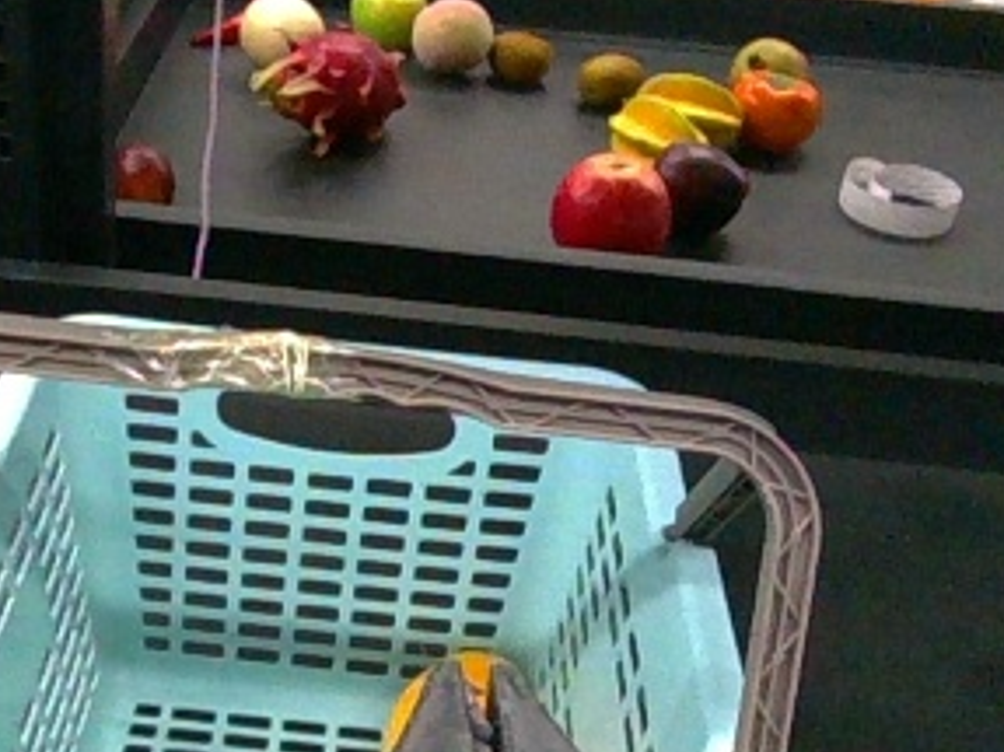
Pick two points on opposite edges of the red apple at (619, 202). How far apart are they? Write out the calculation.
Physical size ~ 9.2 cm
Edges: (556, 196), (670, 207)
Size in the image = sqrt((670 - 556)**2 + (207 - 196)**2) = 115 px
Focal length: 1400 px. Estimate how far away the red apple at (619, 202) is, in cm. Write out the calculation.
Depth = focal length * physical size / size in the image = 1400 * 9.2 / 115 = 112.0 cm
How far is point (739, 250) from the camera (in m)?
1.202
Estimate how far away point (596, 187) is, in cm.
113.3
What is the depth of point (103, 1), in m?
0.887
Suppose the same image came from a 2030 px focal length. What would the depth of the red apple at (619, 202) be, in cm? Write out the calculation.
Depth = focal length * physical size / size in the image = 2030 * 9.2 / 115 = 162.4 cm
